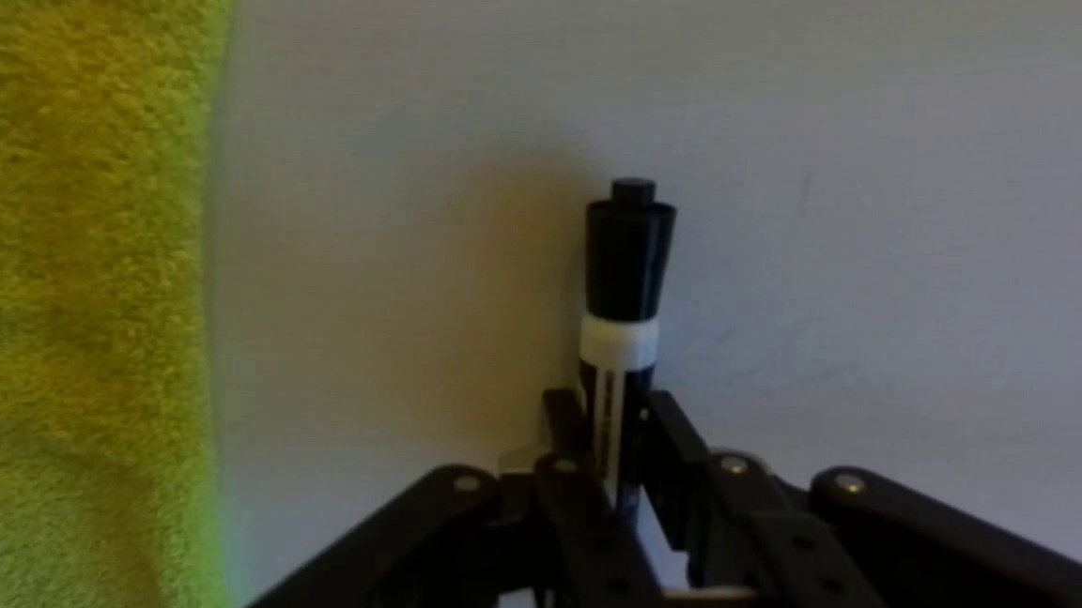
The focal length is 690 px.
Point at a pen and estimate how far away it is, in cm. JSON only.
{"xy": [628, 219], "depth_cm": 13.8}
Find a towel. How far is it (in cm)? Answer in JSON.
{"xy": [53, 559], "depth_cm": 19.4}
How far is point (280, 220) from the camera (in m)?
0.162
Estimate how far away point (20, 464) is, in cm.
18.0
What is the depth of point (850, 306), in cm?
16.6
